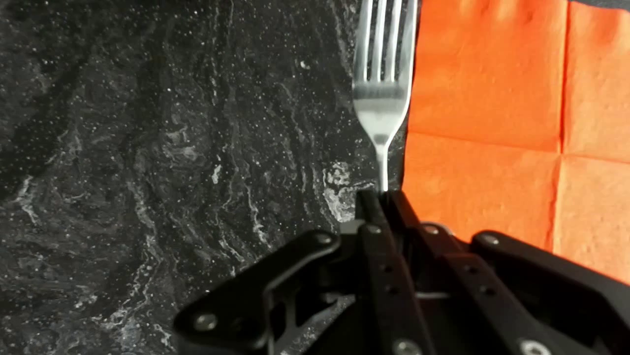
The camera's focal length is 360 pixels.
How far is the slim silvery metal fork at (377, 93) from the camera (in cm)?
17.1
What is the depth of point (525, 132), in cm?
27.4
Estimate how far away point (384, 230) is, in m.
0.13
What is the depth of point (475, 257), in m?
0.10
